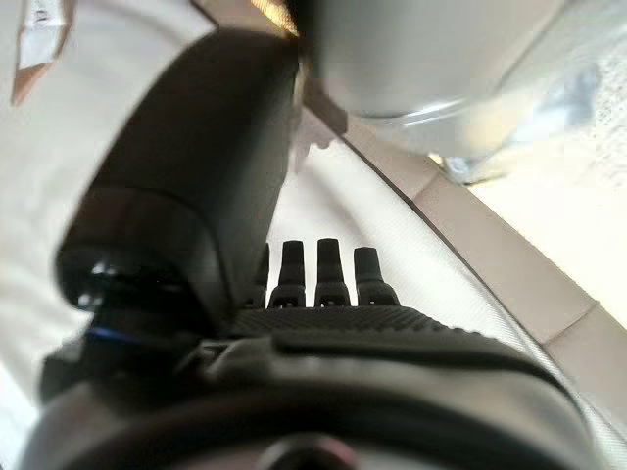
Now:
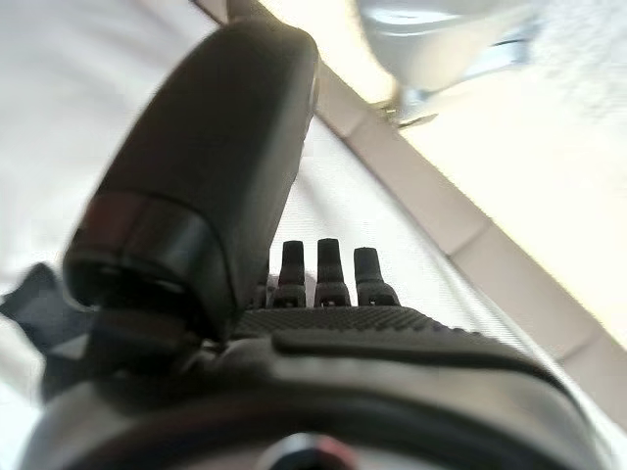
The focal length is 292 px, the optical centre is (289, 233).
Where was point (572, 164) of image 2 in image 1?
out of view
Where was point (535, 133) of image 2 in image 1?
out of view
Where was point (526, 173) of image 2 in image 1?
out of view
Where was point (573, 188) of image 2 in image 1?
out of view
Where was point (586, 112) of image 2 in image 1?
out of view
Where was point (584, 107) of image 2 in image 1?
out of view
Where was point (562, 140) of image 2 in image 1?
out of view
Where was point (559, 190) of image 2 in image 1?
out of view
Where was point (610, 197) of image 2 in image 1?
out of view
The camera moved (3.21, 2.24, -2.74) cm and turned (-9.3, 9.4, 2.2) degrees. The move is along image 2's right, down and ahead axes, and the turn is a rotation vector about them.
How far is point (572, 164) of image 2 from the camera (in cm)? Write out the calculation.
Same point in image 1: out of view, so can't triangulate
Depth by eye ≈ 55.2 cm
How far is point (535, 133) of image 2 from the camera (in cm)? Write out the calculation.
Same point in image 1: out of view, so can't triangulate
Depth by eye ≈ 55.2 cm
